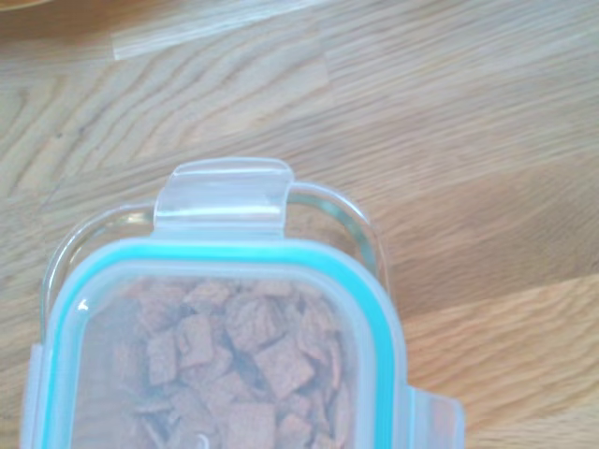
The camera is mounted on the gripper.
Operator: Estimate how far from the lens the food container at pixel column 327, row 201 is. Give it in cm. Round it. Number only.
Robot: 26
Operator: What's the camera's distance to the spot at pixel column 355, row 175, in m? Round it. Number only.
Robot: 0.26
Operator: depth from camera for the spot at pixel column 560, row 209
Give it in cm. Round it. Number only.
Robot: 25
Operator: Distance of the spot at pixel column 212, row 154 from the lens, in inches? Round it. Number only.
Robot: 11
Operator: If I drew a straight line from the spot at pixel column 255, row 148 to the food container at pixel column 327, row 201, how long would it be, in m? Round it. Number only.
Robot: 0.04
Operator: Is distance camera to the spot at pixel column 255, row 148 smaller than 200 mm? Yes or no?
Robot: No
